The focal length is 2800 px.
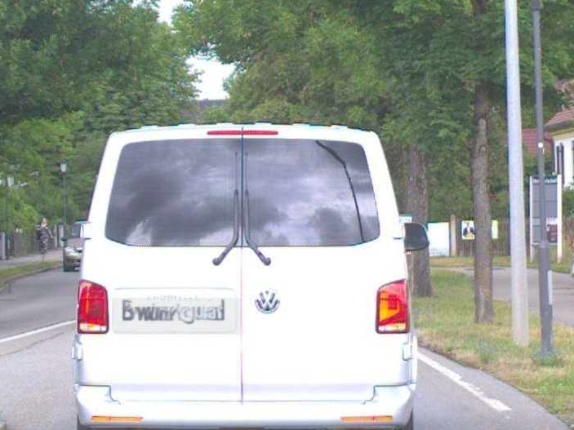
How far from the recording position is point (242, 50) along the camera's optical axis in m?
46.4

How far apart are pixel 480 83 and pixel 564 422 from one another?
14.5 metres

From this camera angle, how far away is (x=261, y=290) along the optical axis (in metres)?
14.5

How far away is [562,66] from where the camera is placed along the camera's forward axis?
3321 centimetres

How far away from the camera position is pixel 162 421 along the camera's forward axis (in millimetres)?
14331

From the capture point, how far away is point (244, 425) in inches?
562

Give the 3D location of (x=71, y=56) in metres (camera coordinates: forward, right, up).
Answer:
(58.68, -4.52, 3.29)

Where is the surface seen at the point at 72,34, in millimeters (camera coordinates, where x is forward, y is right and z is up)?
(60337, -4634, 3862)

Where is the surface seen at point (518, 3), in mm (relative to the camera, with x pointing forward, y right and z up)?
(36599, 3029, 2741)

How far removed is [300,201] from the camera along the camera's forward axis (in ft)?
47.1

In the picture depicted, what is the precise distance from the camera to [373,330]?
14.4 metres

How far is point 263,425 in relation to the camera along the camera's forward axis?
14.3 metres

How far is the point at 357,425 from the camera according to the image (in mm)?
14258
